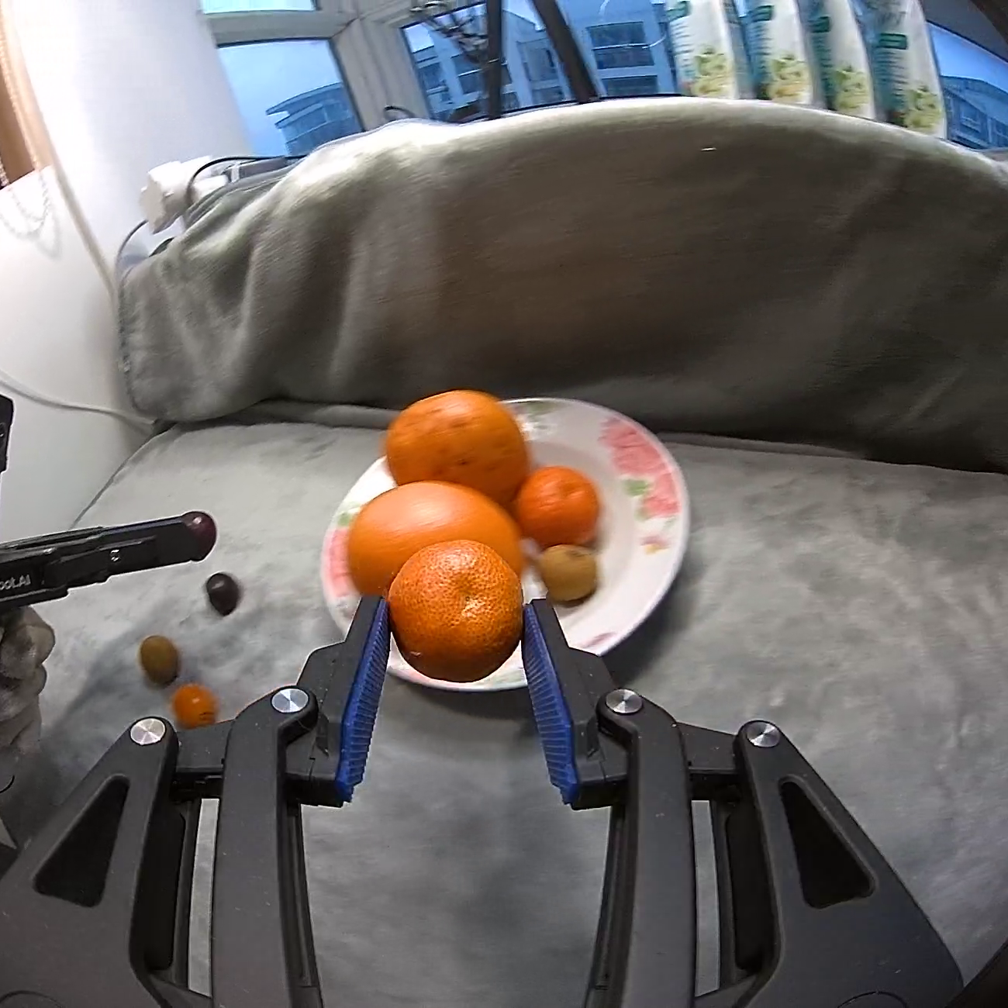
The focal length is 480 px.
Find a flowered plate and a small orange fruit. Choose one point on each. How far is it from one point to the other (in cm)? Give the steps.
Flowered plate: pixel (642, 529), depth ≈ 20.7 cm
Small orange fruit: pixel (457, 600), depth ≈ 11.1 cm
Difference across the image ≈ 8.7 cm
Depth difference = 20.7 − 11.1 = 9.6 cm
Total distance = √(difference across the image² + depth difference²) = √(8.7² + 9.6²) = 13.0 cm
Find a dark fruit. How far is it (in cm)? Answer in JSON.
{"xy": [220, 589], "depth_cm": 26.4}
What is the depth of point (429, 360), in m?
0.32
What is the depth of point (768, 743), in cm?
6.0
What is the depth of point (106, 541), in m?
0.16
